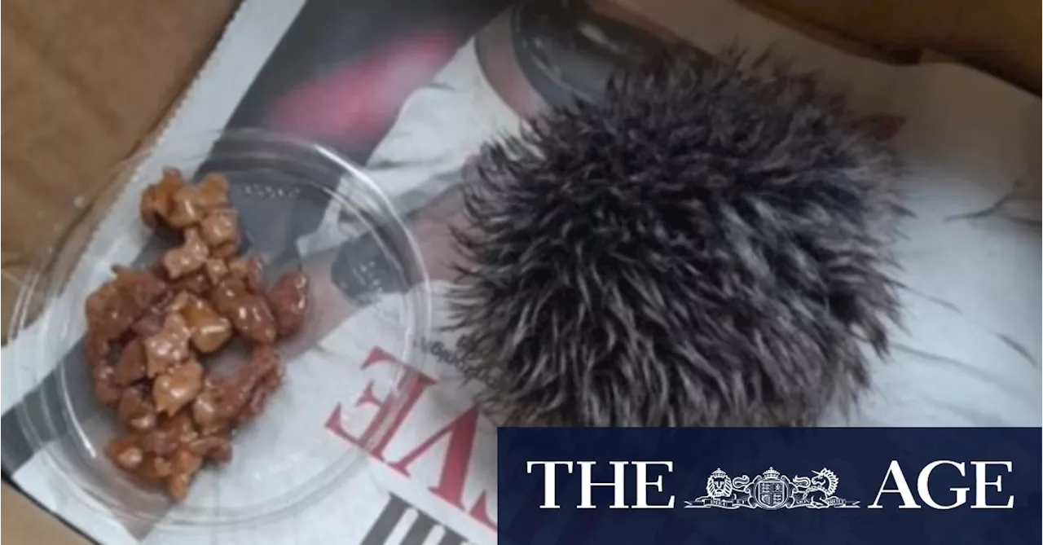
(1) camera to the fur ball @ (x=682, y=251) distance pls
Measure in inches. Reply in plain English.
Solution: Seen from the camera, the fur ball @ (x=682, y=251) lies at a depth of 17.8 inches.
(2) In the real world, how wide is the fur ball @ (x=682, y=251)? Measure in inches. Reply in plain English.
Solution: From the image, the width of the fur ball @ (x=682, y=251) is estimated at 4.4 inches.
